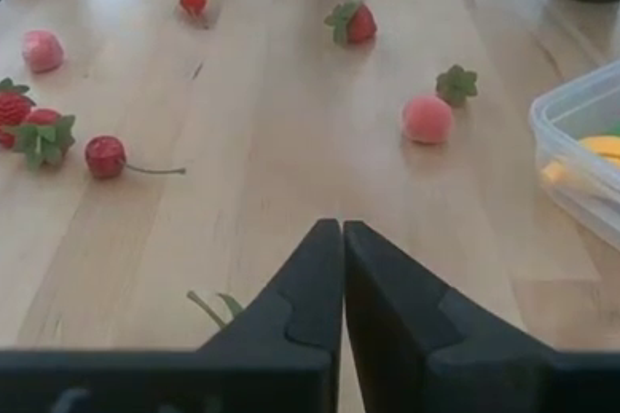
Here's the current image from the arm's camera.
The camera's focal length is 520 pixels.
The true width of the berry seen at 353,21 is 37 millimeters.
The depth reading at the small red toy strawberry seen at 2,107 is 334 millimeters.
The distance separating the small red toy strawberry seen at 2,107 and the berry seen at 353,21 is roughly 275 millimeters.
